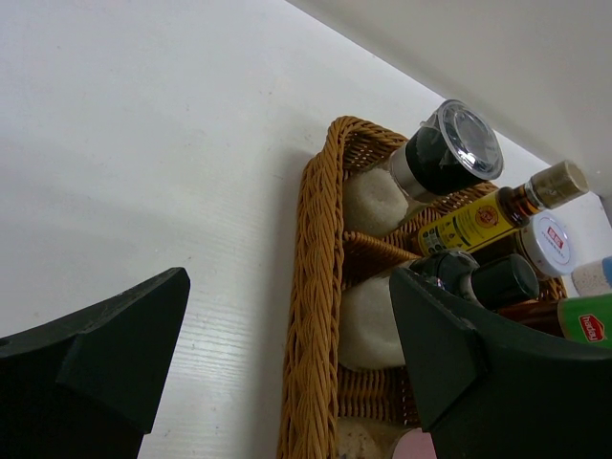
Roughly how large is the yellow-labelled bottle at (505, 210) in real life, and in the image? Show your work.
Physical span ~ 14.1 cm
Opposite edges: (421, 252), (582, 173)
Apparent span = sqrt((582 - 421)**2 + (252 - 173)**2) = 179 px
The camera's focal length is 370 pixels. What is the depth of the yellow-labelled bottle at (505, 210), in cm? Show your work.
Depth = focal length * physical span / apparent span = 370 * 14.1 / 179 = 29.1 cm
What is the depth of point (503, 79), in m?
0.572
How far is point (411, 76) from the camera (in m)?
0.563
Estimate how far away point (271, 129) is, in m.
0.357
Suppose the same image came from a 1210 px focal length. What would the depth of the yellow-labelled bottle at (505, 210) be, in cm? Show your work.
Depth = focal length * physical span / apparent span = 1210 * 14.1 / 179 = 95.3 cm
